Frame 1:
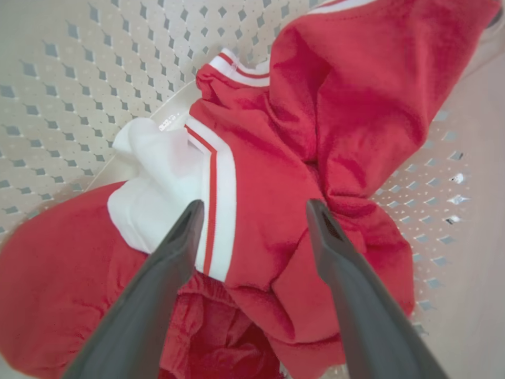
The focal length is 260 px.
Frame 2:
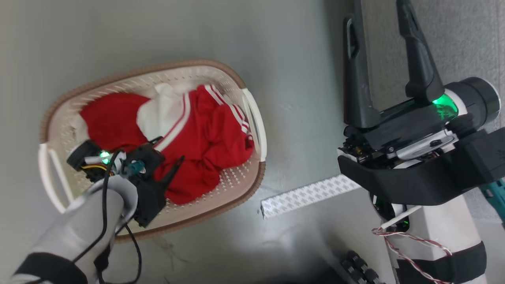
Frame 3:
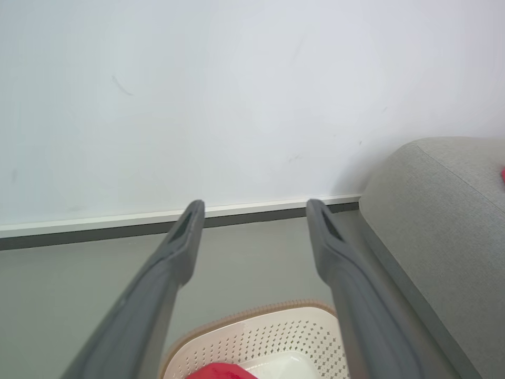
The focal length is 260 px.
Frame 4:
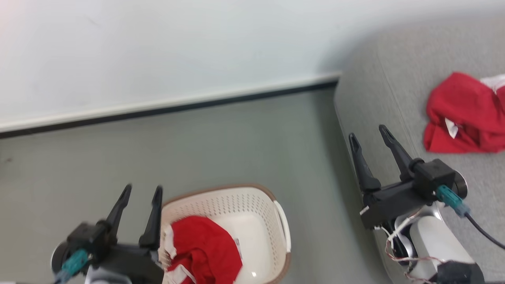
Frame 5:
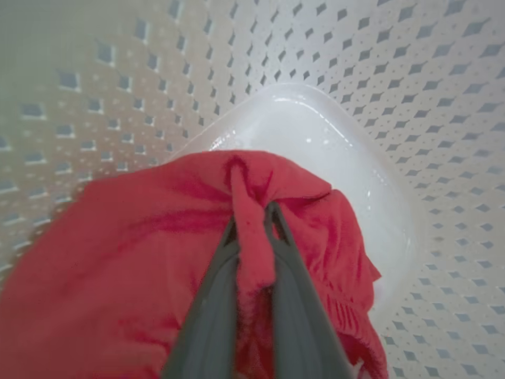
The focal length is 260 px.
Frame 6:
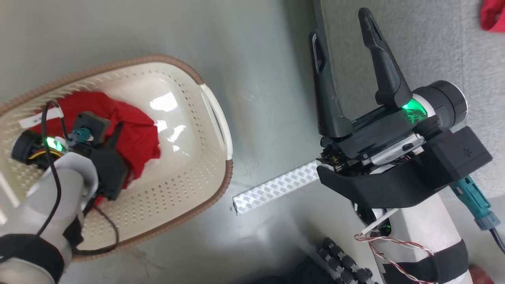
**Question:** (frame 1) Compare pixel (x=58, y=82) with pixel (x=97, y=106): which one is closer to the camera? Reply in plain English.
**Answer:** Looking at pixel (x=58, y=82) and pixel (x=97, y=106), what sits nearer the lens is pixel (x=58, y=82).

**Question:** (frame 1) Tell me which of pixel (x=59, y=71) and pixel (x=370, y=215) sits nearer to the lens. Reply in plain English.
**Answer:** Looking at pixel (x=59, y=71) and pixel (x=370, y=215), the camera sits closer to pixel (x=59, y=71).

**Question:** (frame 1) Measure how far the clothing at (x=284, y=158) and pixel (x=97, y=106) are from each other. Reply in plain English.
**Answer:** The clothing at (x=284, y=158) and pixel (x=97, y=106) sit about 100mm from each other.

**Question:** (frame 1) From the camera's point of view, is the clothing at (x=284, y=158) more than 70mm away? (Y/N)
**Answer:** Y

